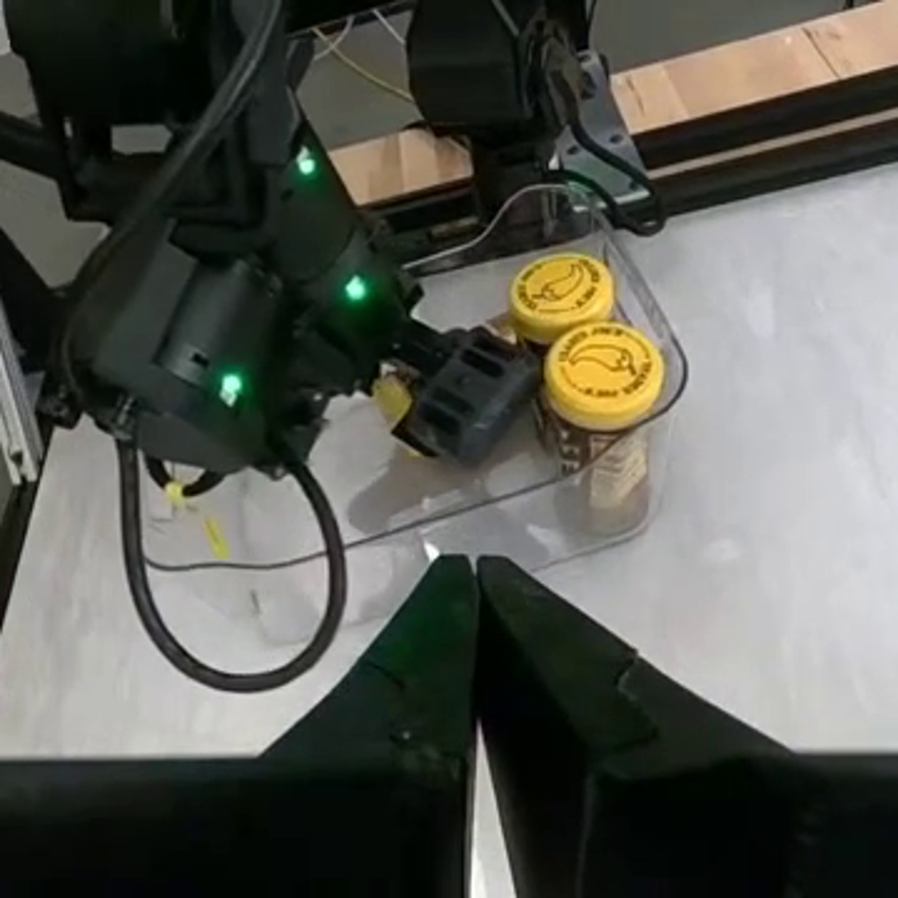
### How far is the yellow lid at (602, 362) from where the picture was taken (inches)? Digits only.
13.7

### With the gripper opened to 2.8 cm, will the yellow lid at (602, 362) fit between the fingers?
No

